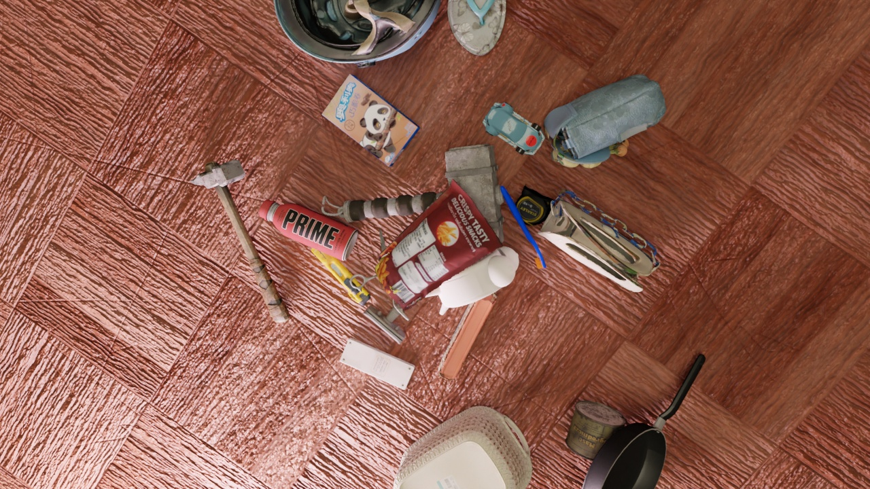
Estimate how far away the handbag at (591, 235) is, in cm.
99.7
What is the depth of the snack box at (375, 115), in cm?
108.9
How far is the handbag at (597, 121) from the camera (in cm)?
100.9
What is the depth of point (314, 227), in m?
1.091
